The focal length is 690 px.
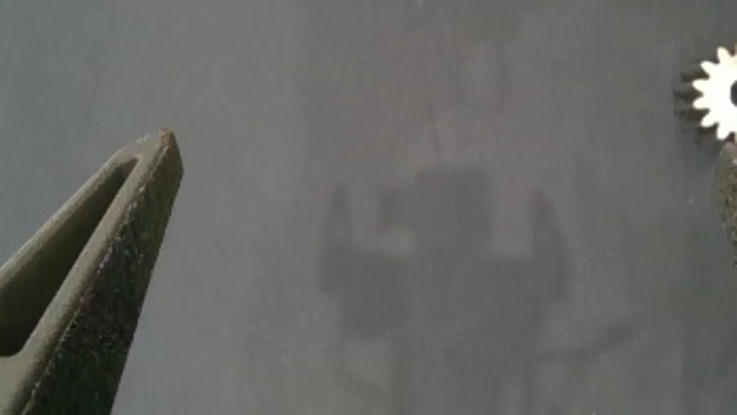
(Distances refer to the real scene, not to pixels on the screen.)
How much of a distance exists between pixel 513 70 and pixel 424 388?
7.21 inches

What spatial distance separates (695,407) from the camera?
1.226ft

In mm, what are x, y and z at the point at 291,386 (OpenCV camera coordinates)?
(-44, 102, 398)

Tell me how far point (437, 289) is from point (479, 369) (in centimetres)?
5.1

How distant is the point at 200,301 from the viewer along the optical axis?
0.399 metres

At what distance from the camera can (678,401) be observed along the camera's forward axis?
1.228 ft

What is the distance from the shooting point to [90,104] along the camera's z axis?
394 mm

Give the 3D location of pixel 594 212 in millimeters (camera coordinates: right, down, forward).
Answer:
(123, 3, 370)

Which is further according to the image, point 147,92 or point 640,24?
point 147,92

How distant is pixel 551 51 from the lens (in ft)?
1.197

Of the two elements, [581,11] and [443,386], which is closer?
[581,11]

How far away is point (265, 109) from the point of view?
384 millimetres

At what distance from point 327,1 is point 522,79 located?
0.377 feet

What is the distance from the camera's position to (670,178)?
364mm

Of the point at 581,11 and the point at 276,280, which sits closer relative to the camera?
the point at 581,11

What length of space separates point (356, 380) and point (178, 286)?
0.115 meters

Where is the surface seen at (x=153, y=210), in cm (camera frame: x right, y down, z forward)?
(-3.6, 0.0, 11.5)

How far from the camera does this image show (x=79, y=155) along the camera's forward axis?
1.304ft

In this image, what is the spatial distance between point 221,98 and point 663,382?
0.291 meters

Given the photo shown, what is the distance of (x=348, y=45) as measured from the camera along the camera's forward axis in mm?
376

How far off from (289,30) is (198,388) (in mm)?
211
